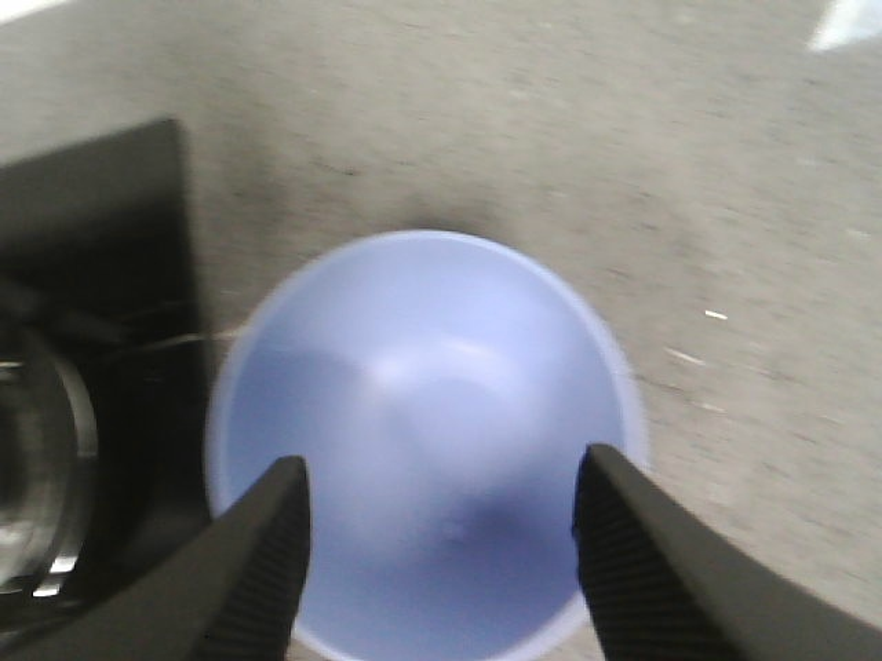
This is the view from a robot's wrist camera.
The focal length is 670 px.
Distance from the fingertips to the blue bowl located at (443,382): seven inches.
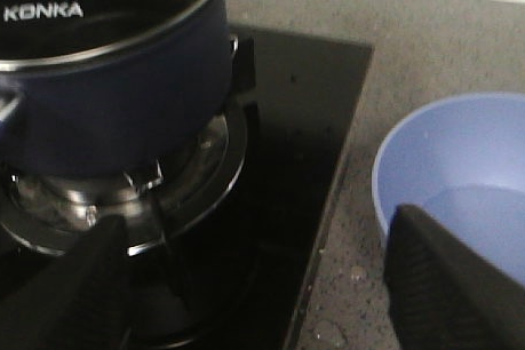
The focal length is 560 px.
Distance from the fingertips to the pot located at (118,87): six inches.
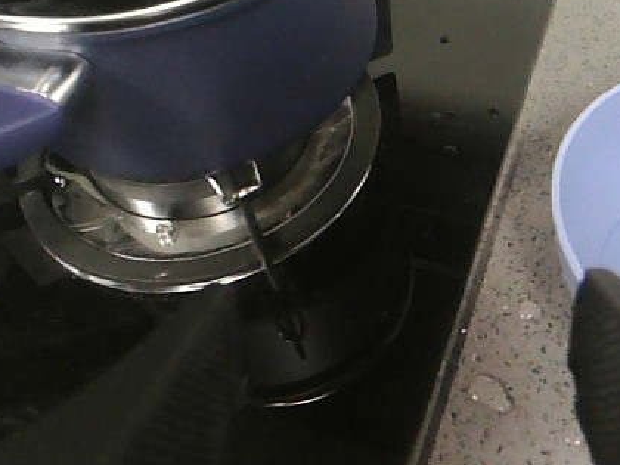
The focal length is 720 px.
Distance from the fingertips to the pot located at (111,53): six inches.
